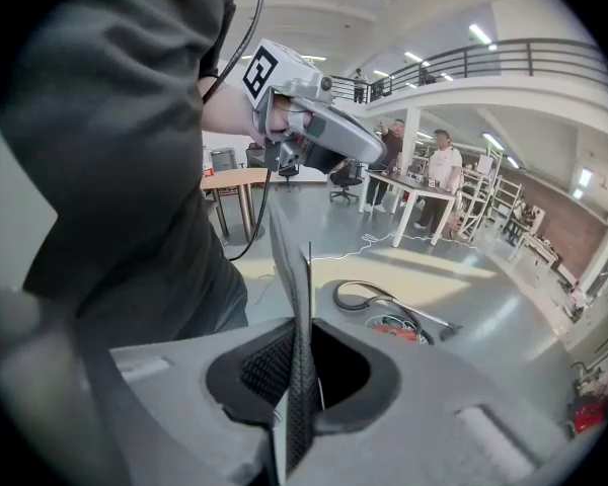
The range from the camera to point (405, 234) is 6 feet.
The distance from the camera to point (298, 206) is 9 feet.
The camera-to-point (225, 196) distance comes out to 10 feet.
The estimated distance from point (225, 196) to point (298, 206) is 6 feet.
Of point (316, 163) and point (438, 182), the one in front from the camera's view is point (316, 163).
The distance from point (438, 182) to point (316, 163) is 7 feet.
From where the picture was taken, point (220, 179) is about 4 feet away.
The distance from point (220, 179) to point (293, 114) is 4 feet.
